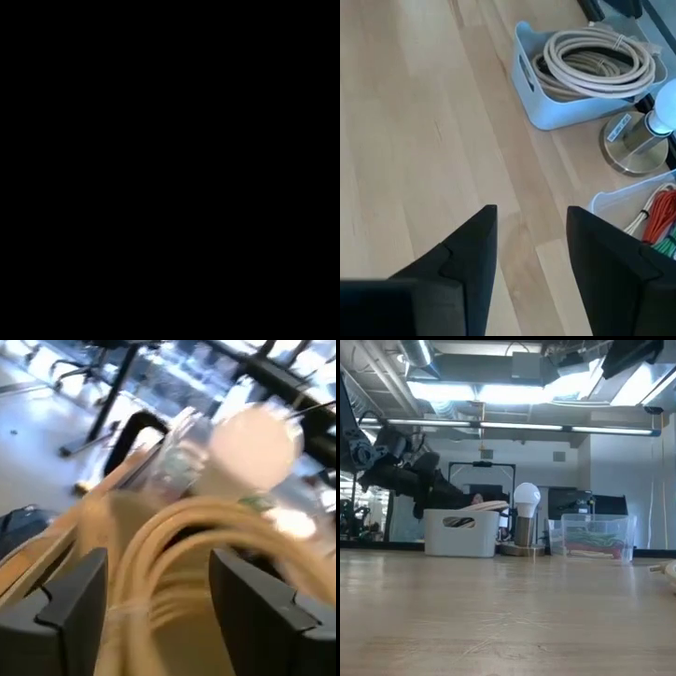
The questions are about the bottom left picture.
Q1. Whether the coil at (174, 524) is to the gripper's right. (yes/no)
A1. yes

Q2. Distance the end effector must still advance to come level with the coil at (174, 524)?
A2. 2.4 inches

